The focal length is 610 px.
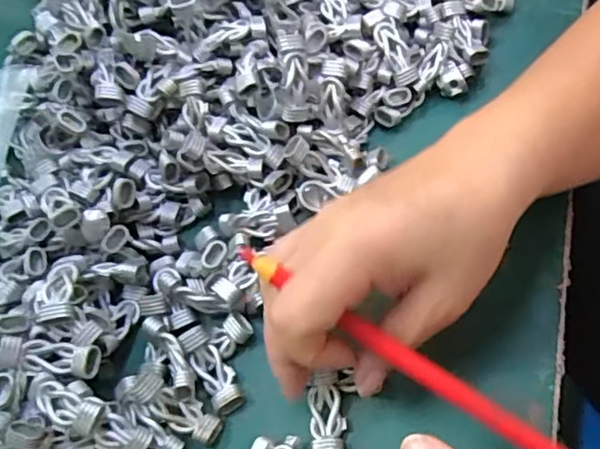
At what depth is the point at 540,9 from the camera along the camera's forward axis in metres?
0.398

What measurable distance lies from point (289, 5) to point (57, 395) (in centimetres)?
25.4

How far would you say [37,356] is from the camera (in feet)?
1.003

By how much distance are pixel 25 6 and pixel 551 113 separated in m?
0.428

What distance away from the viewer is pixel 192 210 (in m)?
0.368

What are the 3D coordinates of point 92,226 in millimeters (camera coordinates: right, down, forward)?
(-108, 2, 343)

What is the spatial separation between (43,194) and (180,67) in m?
0.108

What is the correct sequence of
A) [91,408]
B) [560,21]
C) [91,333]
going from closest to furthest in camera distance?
[91,408] < [91,333] < [560,21]

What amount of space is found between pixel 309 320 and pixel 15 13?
1.358ft

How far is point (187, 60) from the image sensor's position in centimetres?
38.4

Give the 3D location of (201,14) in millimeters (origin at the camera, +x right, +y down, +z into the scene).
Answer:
(-56, -124, 381)

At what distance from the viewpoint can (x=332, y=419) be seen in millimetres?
283

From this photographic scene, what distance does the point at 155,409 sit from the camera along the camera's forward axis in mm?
294

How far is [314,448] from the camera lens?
27.3cm

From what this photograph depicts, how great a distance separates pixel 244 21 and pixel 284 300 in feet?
0.671

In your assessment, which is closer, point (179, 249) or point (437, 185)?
point (437, 185)

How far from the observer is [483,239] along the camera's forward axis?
23.7 cm

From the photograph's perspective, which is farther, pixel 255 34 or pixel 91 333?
pixel 255 34

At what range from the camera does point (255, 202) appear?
0.358 m

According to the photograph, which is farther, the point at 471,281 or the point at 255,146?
the point at 255,146

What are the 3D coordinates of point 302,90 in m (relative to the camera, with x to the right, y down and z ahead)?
(0.003, -0.074, 0.351)

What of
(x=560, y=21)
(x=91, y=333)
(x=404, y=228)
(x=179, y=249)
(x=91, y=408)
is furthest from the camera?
(x=560, y=21)

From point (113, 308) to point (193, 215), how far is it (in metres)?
0.069
